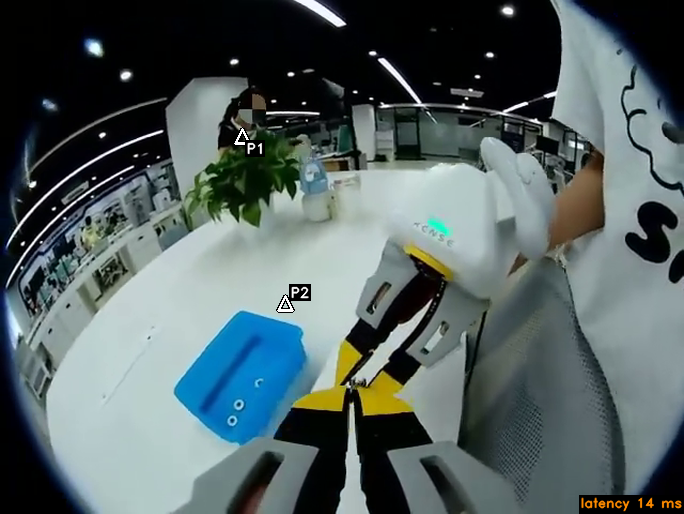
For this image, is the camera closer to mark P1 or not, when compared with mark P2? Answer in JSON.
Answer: {"estimate": false}
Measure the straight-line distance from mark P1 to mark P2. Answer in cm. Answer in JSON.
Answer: {"estimate_cm": 120.3}
